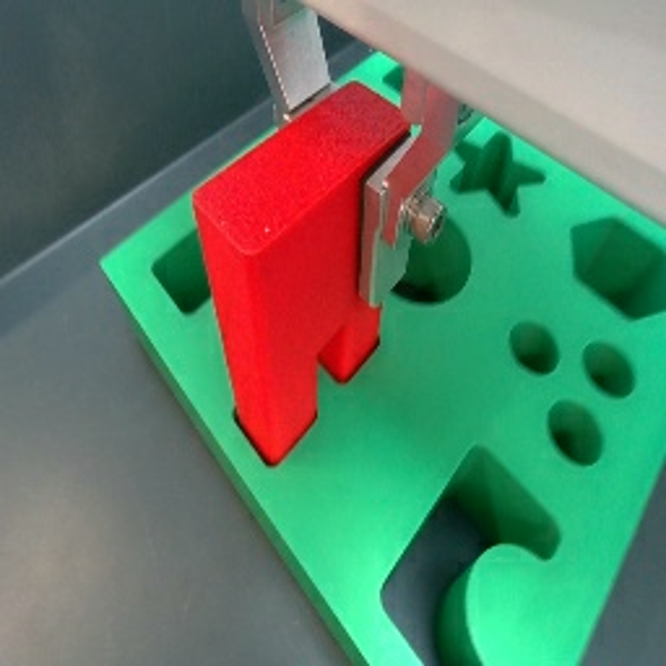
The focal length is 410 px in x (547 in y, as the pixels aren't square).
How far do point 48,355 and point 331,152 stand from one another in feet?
0.687

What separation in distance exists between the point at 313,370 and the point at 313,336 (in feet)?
0.047

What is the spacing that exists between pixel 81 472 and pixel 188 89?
0.208 m

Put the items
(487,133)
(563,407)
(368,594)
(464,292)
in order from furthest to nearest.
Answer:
(487,133)
(464,292)
(563,407)
(368,594)

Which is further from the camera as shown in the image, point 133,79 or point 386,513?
point 133,79

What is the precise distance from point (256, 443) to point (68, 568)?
107 millimetres

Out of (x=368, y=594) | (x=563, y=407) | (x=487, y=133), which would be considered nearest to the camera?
(x=368, y=594)

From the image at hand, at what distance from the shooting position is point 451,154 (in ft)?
0.779

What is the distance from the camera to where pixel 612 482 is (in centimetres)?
15.5

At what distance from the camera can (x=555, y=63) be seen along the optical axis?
63mm

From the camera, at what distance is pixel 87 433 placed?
215 millimetres

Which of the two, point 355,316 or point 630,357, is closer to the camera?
point 355,316

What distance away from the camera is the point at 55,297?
0.253 metres

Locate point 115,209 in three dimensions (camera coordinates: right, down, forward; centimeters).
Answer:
(-15.0, -6.6, 28.8)

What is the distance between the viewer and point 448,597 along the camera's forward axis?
16.2 centimetres

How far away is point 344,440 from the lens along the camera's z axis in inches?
6.36

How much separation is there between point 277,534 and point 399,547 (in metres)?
0.046

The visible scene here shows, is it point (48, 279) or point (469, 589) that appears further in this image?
point (48, 279)

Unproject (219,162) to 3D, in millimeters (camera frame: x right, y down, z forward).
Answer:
(-81, -98, 310)

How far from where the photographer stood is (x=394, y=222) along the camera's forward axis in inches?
4.55

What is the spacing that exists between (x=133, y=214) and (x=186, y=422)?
0.441 ft

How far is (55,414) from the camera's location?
0.219 m

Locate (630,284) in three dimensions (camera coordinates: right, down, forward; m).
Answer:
(0.172, -0.020, 0.226)
